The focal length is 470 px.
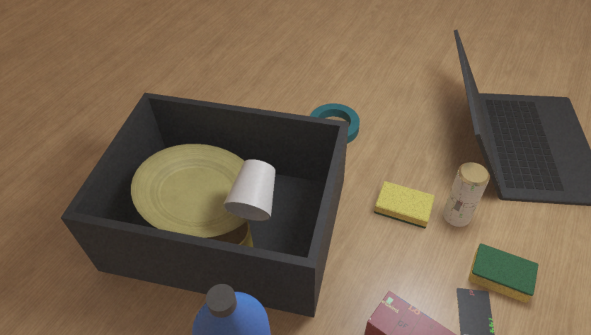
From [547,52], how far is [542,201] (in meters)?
0.525

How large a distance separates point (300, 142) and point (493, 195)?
15.92 inches

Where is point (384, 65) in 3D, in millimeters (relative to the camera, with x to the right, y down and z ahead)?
(232, -266, 1220)

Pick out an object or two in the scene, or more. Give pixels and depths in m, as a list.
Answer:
- plate (187, 190): 0.837 m
- laptop (531, 144): 1.010 m
- can (466, 194): 0.815 m
- sponge (404, 205): 0.897 m

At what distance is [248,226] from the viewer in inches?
31.69

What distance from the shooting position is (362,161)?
3.304ft

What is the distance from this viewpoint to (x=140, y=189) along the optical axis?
0.802m

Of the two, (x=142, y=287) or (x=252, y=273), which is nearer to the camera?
(x=252, y=273)

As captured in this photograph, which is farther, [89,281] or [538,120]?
[538,120]

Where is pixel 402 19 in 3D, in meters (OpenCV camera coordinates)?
(0.310, -0.429, 1.357)

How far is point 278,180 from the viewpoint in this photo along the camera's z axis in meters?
0.975

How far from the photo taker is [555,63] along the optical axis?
1.208 metres

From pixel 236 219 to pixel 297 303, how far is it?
0.564 ft

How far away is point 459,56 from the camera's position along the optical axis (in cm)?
94.4

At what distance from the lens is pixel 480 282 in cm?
80.7

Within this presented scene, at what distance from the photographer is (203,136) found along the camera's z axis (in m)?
0.947

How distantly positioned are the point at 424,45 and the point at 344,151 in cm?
58.0

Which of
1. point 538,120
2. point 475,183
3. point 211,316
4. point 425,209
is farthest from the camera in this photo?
point 538,120
